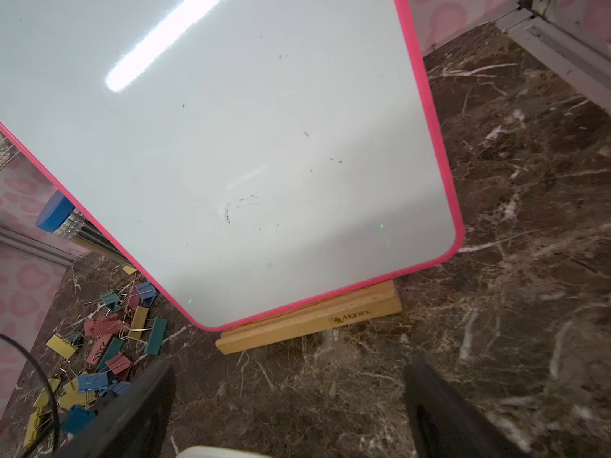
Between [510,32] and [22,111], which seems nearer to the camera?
[22,111]

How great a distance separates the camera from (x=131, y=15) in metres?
0.139

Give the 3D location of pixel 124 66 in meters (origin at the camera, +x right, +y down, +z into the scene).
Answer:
(-0.115, -0.096, 0.153)

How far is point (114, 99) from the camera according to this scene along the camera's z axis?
16.3cm

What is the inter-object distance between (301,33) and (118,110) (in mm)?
132

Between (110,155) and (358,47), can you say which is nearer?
(358,47)

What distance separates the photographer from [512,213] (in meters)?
0.258

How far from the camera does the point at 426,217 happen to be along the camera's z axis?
0.644 feet

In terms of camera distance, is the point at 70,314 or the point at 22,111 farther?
the point at 70,314

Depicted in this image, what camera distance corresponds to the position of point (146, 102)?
16.4 cm

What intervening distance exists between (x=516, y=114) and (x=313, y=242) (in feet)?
0.886

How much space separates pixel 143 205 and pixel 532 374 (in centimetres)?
32.6

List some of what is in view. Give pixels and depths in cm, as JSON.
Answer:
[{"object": "wooden holder", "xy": [309, 317], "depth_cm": 23.4}]

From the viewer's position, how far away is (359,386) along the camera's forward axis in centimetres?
24.6

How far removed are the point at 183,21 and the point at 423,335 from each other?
0.286 meters

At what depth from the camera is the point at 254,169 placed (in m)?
0.185

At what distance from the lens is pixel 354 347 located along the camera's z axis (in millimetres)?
264

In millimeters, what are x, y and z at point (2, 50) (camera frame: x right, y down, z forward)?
(-196, -108, 149)
